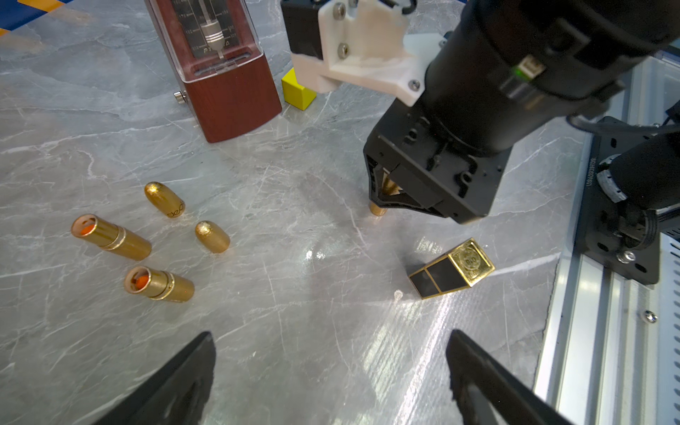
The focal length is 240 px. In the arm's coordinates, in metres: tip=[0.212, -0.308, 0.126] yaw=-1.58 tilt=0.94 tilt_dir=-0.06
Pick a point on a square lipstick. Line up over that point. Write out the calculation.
Square lipstick: pixel (451, 268)
Where the gripper would land: (323, 339)
Error right in the image ≈ 0.082 m
Error up in the image ≈ 0.039 m
Image right, in the arm's axes = (cos(yaw), sin(yaw)) = (cos(-1.58), sin(-1.58)) = (-0.009, -1.000)
Image up, in the arm's axes = (-sin(yaw), cos(yaw)) = (1.000, -0.009)
Move = error right × image right + error up × image up = 0.082 × (-0.009, -1.000) + 0.039 × (1.000, -0.009) = (0.038, -0.082) m
New position = tip + move = (0.212, -0.308) + (0.038, -0.082) = (0.250, -0.390) m
Distance to move = √(0.038² + (-0.082)²) = 0.090 m
Lined up before moving (within 0.02 m)? 0.090 ≥ 0.02, so no
